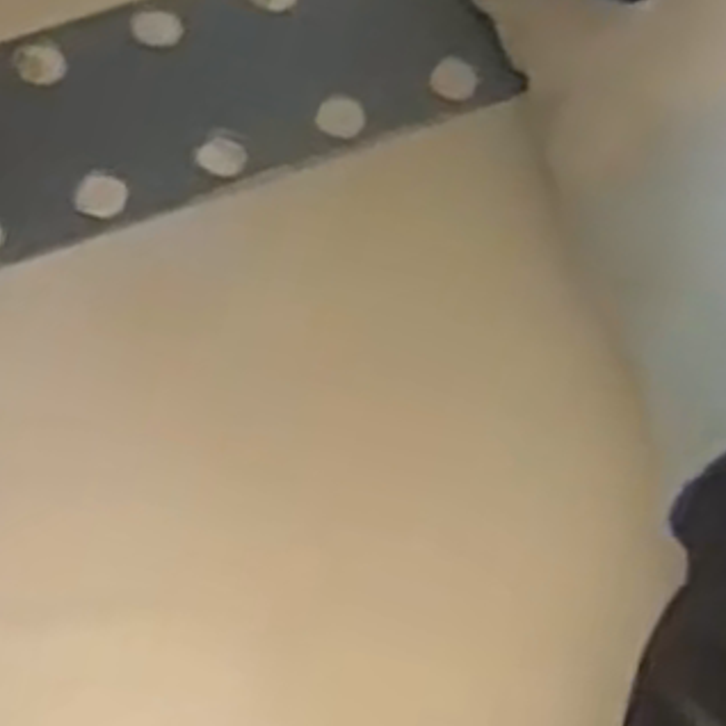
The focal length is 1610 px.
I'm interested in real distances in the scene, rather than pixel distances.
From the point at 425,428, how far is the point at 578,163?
6.4 centimetres

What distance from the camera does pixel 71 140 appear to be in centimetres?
37.9

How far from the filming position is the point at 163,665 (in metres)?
0.31

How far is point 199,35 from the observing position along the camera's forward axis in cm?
39.7

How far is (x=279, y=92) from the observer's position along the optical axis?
38.9 cm

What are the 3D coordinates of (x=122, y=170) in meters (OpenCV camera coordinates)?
(-0.056, -0.044, 0.376)

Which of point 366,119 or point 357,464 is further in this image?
point 366,119

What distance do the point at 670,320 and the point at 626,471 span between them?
0.101ft

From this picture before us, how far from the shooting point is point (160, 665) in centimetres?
31.3

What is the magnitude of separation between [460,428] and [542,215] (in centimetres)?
5.6

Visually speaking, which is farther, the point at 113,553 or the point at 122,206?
the point at 122,206

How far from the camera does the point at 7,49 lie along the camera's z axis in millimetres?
391

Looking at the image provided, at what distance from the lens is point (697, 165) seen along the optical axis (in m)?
0.32

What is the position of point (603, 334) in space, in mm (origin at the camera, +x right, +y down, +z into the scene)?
(51, -6, 342)

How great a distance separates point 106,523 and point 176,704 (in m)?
0.04

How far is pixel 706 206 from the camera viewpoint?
31.6 cm

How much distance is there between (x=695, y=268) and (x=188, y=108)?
0.436ft

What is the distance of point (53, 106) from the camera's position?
0.38 metres

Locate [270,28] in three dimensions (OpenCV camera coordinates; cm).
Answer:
(-2.3, -8.1, 40.0)

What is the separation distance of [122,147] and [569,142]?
0.345 feet

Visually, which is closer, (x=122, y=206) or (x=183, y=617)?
(x=183, y=617)
